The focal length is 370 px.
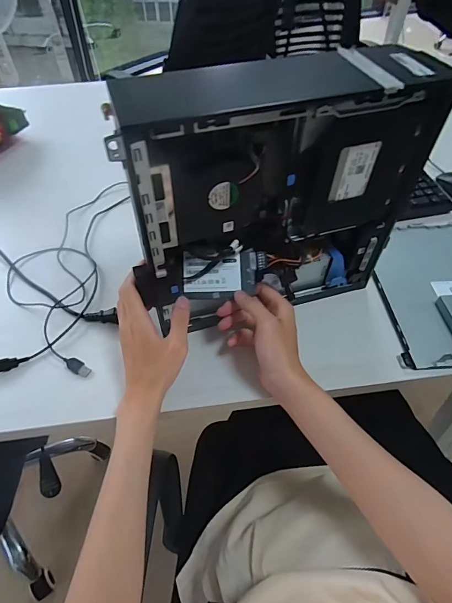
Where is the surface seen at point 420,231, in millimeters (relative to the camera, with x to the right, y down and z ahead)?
(337, -123, 661)

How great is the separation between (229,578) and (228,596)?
0.017 m

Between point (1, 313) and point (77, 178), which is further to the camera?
point (77, 178)

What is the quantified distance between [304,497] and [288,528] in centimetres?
4.3

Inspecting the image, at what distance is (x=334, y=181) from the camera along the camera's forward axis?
0.398 metres

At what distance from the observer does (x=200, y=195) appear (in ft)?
1.228

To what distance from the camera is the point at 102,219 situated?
2.160ft

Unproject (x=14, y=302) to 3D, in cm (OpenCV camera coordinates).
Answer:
(-31.5, 0.1, 54.3)

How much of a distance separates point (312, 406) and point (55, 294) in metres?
0.395

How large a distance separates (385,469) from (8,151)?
95.9 centimetres

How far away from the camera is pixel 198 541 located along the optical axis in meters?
0.554

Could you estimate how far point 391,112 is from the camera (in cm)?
35.7

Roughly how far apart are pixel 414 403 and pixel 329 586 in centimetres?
89.5

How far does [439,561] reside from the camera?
34.3cm

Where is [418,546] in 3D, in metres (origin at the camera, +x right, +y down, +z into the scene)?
(0.178, 0.228, 0.353)

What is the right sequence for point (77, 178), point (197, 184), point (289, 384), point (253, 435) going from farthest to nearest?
point (77, 178)
point (253, 435)
point (289, 384)
point (197, 184)

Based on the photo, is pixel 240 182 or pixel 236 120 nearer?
pixel 236 120

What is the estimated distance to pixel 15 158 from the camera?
826 millimetres

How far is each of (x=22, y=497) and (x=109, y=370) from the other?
69.8 centimetres

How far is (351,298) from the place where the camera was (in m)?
0.565

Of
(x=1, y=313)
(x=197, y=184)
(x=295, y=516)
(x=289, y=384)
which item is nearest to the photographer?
(x=197, y=184)

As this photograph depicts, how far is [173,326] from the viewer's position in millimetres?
417

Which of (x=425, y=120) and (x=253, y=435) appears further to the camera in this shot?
(x=253, y=435)
